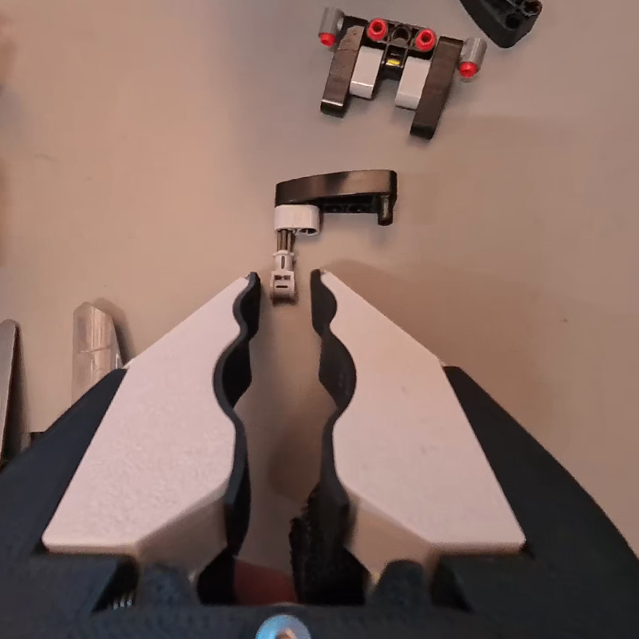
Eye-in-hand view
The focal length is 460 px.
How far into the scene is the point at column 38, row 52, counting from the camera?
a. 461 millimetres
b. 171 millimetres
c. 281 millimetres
b

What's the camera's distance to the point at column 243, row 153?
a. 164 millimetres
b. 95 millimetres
a

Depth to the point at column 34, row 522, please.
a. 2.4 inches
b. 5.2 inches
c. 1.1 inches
a

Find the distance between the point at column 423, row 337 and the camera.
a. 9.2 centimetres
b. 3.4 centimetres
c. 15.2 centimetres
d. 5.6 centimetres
c

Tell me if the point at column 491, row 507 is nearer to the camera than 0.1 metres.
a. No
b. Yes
b

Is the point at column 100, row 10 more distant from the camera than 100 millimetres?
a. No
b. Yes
b

